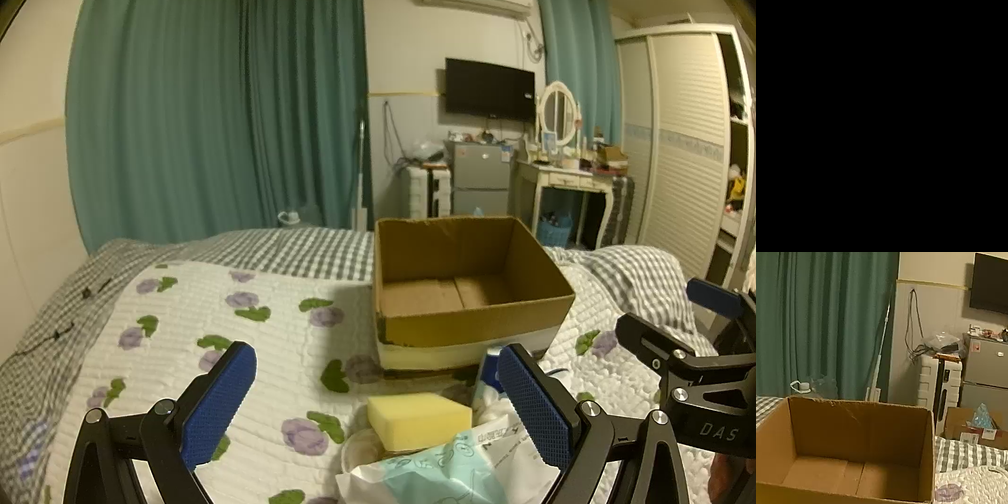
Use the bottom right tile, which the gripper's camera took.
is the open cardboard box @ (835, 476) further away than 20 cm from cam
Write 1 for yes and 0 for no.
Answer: 1
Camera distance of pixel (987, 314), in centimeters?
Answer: Roughly 198.9 cm.
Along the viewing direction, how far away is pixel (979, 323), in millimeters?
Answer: Estimated at 2016 mm.
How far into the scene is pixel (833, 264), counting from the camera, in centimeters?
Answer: Close to 214.1 cm.
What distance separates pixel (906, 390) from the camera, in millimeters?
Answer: 2217 mm from the camera.
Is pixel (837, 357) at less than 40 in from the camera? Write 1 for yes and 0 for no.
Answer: 0
